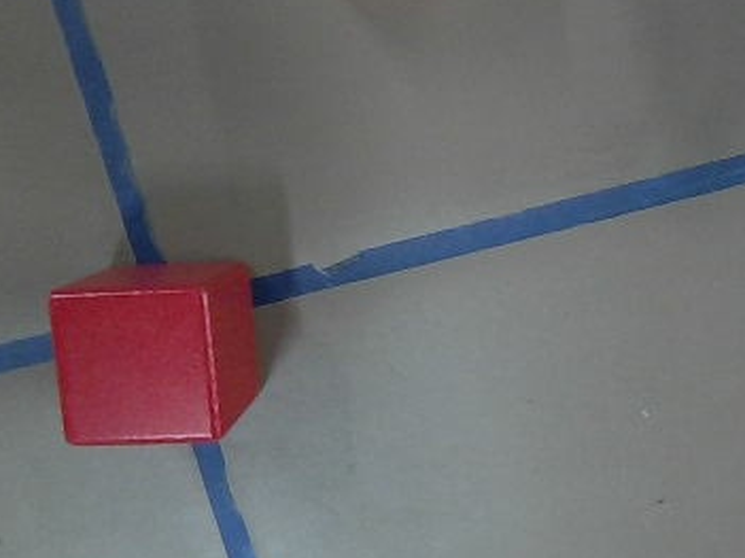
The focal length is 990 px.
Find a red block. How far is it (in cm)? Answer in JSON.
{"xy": [156, 342], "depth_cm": 29.5}
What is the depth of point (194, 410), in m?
0.299
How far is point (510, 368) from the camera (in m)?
0.347
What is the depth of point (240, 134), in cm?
33.3
